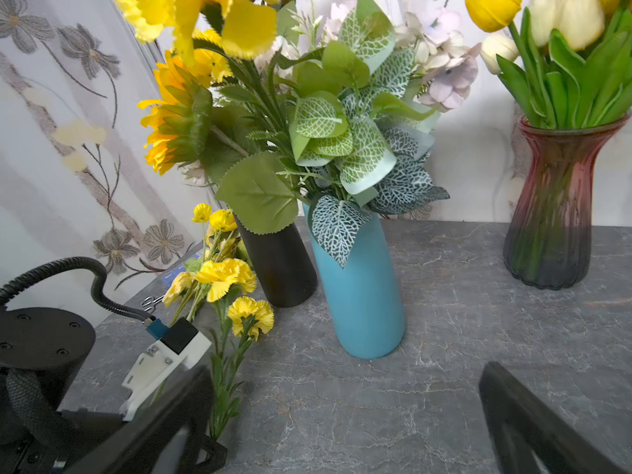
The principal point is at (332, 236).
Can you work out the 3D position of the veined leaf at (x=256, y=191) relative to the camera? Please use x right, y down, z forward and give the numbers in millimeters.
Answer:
(-74, -31, 232)
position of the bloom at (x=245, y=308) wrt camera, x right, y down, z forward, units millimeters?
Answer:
(-148, 112, 410)
